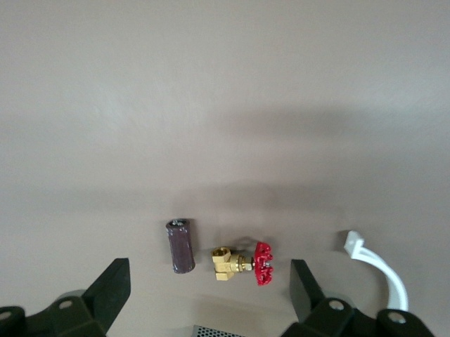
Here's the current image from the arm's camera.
> If the arm was aimed at the red wheel @ (x=263, y=264) but stopped at the capacitor @ (x=181, y=246), on which side of its target did it miss, right or left?
Options: right | left
left
> After swapping the red wheel @ (x=263, y=264) with the capacitor @ (x=181, y=246), is the capacitor @ (x=181, y=246) on the left or right side of the red wheel @ (x=263, y=264), as seen by the camera?
Options: right | left
right
